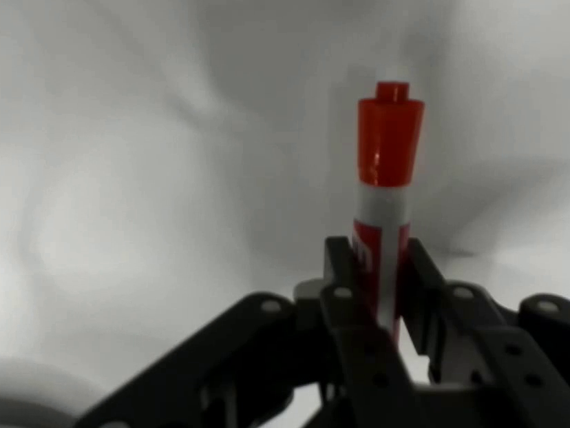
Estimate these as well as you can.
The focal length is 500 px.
Compute the depth of pixel (368, 233) in camera coordinates. [centimetres] Return JSON.
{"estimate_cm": 15.2}
By what amount is pixel (321, 133) deeper than pixel (554, 313), in centimetres? Return JSON.
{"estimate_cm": 5.6}
how far apart pixel (368, 233) and pixel (321, 133)
[centimetres] Return JSON.
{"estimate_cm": 4.1}
Are the camera and pixel (57, 231) separated by more than 49 cm? Return JSON.
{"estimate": false}
depth from camera for pixel (431, 246)
[centimetres] Return JSON.
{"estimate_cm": 18.6}
